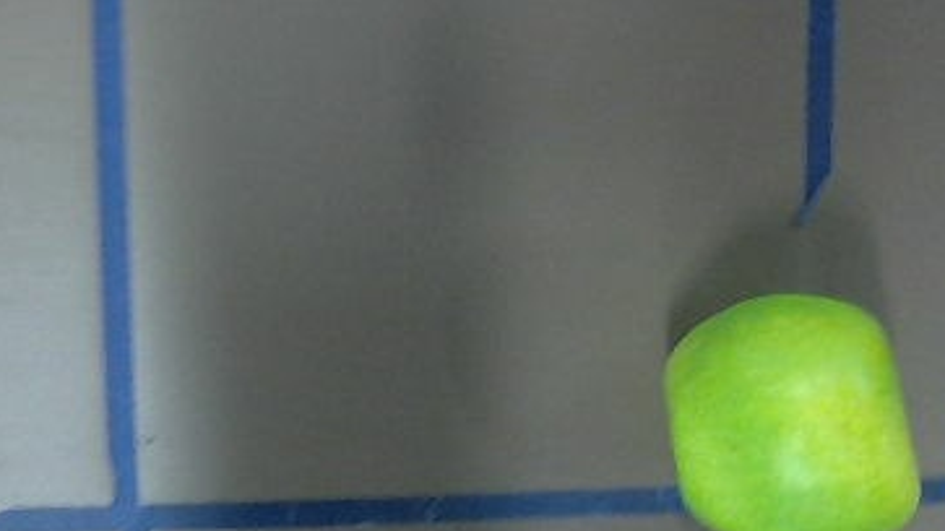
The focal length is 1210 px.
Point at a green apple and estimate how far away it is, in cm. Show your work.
Position in the image: (787, 404)
Opposite edges: (676, 446), (904, 407)
Span in the image = √((904 − 676)² + (446 − 407)²) = 231 px
Physical span ≈ 7.0 cm
Distance from the camera = focal length × physical span / span in the image = 1210 × 7.0 / 231 = 36.7 cm
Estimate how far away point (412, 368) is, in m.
0.41
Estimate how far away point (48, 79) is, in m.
0.40
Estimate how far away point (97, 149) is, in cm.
40.0
